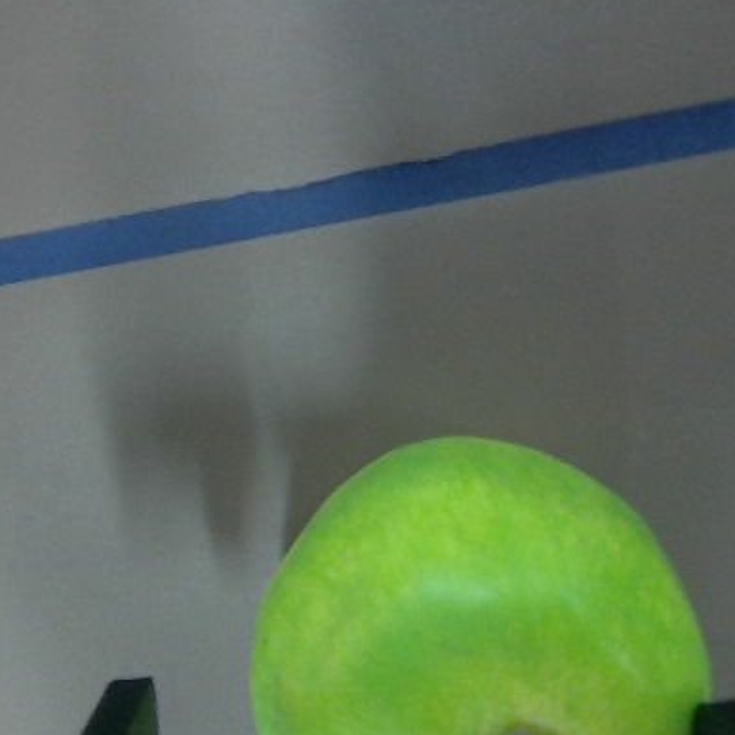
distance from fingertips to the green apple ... 1.4 inches
